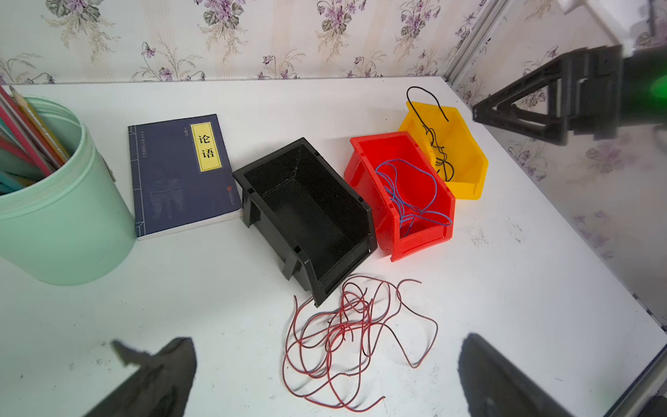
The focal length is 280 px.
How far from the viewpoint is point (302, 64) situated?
61.8cm

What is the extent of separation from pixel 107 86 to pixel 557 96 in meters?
0.613

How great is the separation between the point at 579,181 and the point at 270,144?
2.322 ft

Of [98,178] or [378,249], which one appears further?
[378,249]

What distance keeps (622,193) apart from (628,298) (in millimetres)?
207

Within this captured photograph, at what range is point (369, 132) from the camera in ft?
1.890

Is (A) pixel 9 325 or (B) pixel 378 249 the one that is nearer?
(A) pixel 9 325

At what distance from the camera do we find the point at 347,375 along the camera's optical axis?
32.8 cm

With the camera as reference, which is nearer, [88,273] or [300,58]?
[88,273]

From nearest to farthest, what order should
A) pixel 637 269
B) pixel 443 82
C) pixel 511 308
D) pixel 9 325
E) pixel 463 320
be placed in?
1. pixel 9 325
2. pixel 463 320
3. pixel 511 308
4. pixel 637 269
5. pixel 443 82

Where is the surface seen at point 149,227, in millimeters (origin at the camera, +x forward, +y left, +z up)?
(346, 232, -21)

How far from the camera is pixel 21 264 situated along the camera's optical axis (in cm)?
25.7

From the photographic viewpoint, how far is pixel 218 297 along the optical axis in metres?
0.337

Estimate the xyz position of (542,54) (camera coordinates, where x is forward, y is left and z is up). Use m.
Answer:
(0.658, -0.504, 0.351)

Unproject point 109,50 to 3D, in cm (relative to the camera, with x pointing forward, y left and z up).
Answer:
(44.3, 37.8, 25.0)

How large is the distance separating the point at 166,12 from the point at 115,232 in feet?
1.195

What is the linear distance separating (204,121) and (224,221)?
6.84 inches

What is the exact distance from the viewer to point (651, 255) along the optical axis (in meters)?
0.581

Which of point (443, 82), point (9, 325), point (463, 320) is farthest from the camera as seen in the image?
point (443, 82)

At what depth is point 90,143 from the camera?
0.229m

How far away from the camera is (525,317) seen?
45.0 cm

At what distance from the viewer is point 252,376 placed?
0.309 metres

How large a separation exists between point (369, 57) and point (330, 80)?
137 mm
